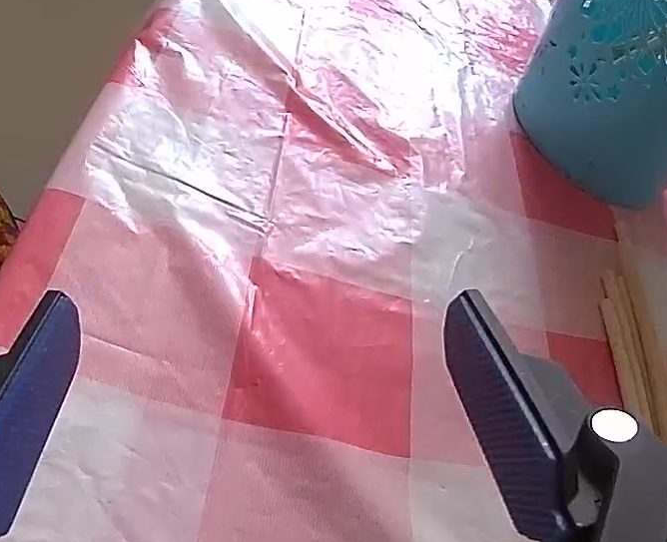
How distant is point (390, 374) from point (11, 443) (centimetres)? Round it. Say it as you would aloud.
Twelve centimetres.

Of point (431, 312) and point (562, 384), which one is farther from the camera?
Point (431, 312).

Range to point (142, 338) (centimetres)? Round it. Say it as you would aloud.
Sixteen centimetres.

